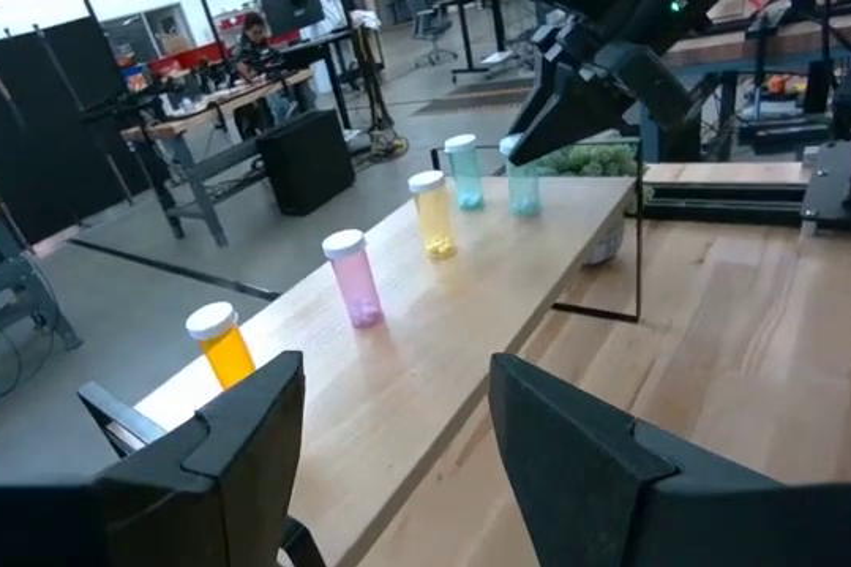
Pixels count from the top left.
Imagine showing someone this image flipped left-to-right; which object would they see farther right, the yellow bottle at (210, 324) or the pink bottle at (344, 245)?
the yellow bottle

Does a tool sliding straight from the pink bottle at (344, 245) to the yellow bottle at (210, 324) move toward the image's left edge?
yes

